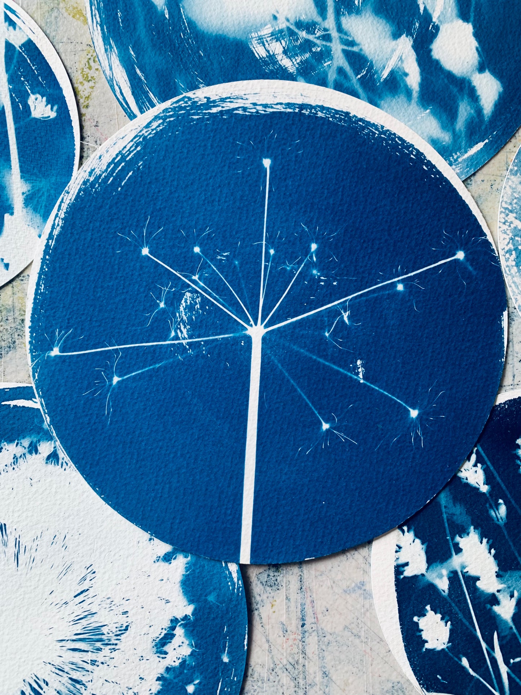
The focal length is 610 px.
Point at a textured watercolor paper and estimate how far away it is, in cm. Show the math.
Position in the image: (266, 320)
Edges: (253, 560), (281, 84)
Span in pixels = √((281 − 253)² + (560 − 84)²) = 477 px
Actual span ≈ 20.0 cm
Depth = focal length × actual span / span in pixels = 610 × 20.0 / 477 = 25.6 cm
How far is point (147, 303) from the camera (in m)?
0.254
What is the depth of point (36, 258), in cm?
25.6
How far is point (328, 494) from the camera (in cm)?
25.5
